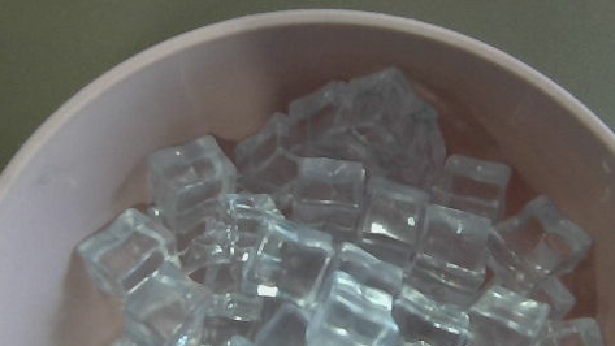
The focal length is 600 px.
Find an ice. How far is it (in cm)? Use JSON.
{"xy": [125, 252], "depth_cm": 20.1}
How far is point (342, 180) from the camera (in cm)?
19.4
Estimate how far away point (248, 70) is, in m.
0.172
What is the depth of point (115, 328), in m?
0.211
